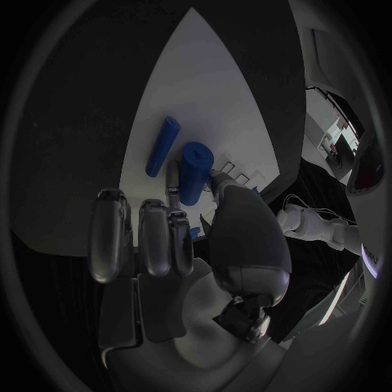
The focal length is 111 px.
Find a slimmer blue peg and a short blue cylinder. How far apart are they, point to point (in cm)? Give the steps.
Slimmer blue peg: at (162, 146), depth ≈ 8.7 cm
Short blue cylinder: at (195, 172), depth ≈ 10.2 cm
Difference across the image ≈ 3.2 cm
Depth difference = 10.2 − 8.7 = 1.5 cm
Distance = √(difference across the image² + depth difference²) = √(3.2² + 1.5²) = 3.5 cm
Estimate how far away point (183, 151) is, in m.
0.10
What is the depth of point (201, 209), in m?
0.25
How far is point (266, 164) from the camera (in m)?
0.21
